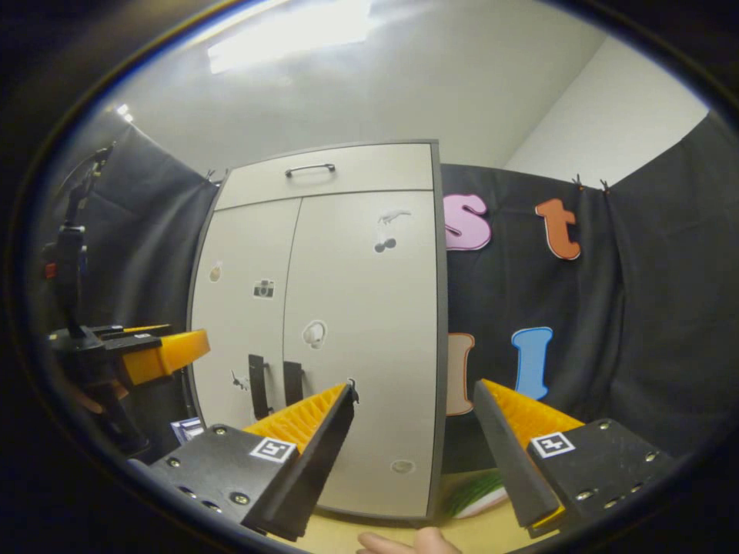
Query: Relative to the camera, is the spot at pixel [290, 268] nearer than the spot at pixel [519, 335]?
Result: yep
Query: Which of the spot at pixel [530, 296] or the spot at pixel [263, 185] is the shorter distance from the camera? Reply in plain English.
Result: The spot at pixel [263, 185] is closer.
Query: what depth is the spot at pixel [389, 282] at
Give it in centimetres. Reply in plain English.
Result: Approximately 37.2 centimetres.
Query: Please report the distance between the lens and the spot at pixel [285, 352]. Give it in centimetres. Reply in plain English.
Result: 37.1 centimetres, roughly.
Query: Guess how far the spot at pixel [444, 343] is from the lens. Give it in centimetres. Reply in plain English.
Result: I'd estimate 33.4 centimetres.
